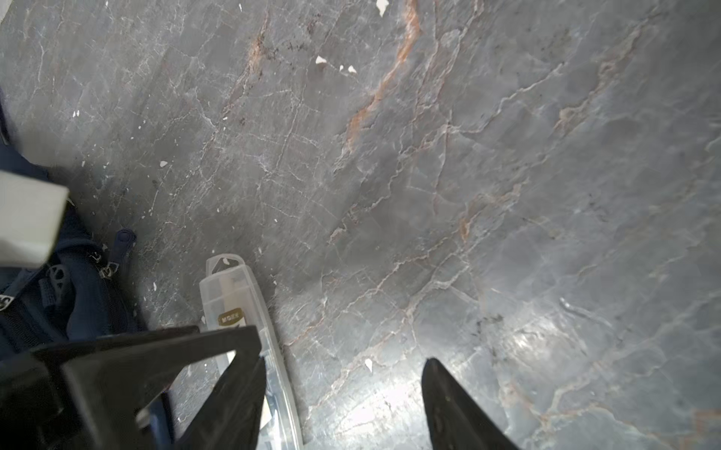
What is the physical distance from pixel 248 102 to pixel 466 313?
19.7cm

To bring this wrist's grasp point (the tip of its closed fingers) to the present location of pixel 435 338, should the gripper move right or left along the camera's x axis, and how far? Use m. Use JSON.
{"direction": "right", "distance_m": 0.051}

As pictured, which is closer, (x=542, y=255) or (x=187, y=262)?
(x=542, y=255)

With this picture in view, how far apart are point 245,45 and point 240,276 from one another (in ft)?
0.532

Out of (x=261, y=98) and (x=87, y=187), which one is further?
(x=87, y=187)

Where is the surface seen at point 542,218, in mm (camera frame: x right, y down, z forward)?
(97, -3, 125)

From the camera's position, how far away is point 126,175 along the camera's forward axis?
0.778 ft

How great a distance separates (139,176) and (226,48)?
0.134 meters

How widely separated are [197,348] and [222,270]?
8.5 cm

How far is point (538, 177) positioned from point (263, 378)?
5.89 inches

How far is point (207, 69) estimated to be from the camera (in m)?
0.202

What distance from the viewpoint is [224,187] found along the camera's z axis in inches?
7.70

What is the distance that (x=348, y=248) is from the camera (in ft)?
0.527

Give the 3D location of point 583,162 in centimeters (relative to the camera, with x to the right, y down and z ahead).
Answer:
(11.3, -2.8, 12.0)

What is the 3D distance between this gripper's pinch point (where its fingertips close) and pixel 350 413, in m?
0.090

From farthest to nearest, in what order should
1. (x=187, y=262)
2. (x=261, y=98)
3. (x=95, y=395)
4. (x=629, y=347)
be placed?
(x=187, y=262) > (x=261, y=98) > (x=629, y=347) > (x=95, y=395)

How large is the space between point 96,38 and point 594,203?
16.91 inches

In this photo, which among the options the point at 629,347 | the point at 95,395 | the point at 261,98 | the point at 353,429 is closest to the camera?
the point at 95,395

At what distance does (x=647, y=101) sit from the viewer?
0.368 feet

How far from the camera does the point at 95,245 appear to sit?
9.04 inches

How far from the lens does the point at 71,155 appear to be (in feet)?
0.886

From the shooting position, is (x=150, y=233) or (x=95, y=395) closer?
(x=95, y=395)

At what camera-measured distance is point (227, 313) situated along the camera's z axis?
181mm

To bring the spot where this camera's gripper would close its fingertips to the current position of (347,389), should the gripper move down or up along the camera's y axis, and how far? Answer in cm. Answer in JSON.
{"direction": "down", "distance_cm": 4.8}

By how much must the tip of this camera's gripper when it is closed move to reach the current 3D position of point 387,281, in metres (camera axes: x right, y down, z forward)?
(0.026, -0.018, 0.058)

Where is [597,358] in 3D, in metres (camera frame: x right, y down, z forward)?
(0.117, 0.058, 0.118)

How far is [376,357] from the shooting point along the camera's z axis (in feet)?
0.505
